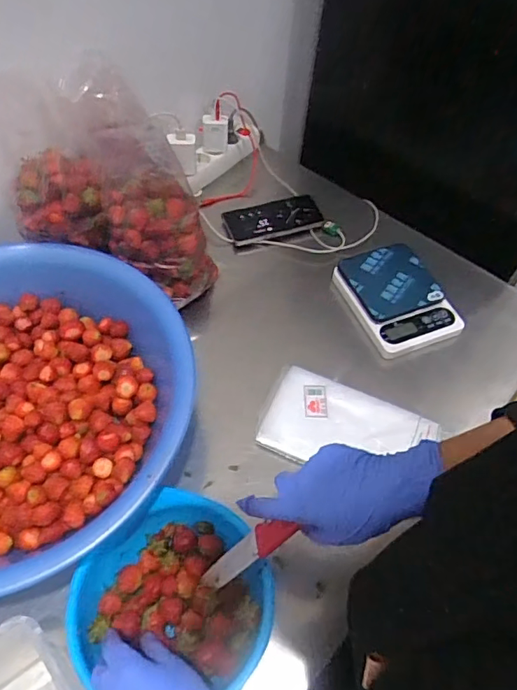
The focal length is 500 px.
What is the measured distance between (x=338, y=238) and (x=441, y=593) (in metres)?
0.584

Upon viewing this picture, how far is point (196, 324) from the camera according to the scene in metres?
0.757

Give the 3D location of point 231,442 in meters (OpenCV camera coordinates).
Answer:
(-0.036, 0.130, 0.666)

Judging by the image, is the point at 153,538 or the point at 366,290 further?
the point at 366,290

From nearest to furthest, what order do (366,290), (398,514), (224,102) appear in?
(398,514)
(366,290)
(224,102)

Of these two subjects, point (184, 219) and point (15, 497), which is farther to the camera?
point (184, 219)

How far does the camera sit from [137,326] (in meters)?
0.656

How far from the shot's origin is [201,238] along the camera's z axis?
26.61 inches

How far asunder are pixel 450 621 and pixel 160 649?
9.45 inches

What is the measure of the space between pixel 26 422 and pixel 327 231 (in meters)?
0.560

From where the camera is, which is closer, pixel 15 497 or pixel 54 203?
pixel 15 497

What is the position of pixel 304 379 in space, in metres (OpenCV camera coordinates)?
(0.062, 0.047, 0.674)

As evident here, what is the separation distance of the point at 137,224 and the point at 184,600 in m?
0.444

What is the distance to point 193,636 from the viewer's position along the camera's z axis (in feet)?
1.546

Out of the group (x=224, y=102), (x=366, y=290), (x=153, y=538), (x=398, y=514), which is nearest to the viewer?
(x=398, y=514)

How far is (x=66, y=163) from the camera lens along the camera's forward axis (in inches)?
23.68

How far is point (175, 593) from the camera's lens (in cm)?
49.8

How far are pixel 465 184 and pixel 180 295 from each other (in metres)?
0.586

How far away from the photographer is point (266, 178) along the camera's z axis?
2.965ft

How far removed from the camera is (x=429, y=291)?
758 mm

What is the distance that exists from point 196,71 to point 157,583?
2.619 feet

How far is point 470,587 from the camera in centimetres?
41.9

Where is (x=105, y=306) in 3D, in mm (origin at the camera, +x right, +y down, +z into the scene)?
(-206, -52, 668)
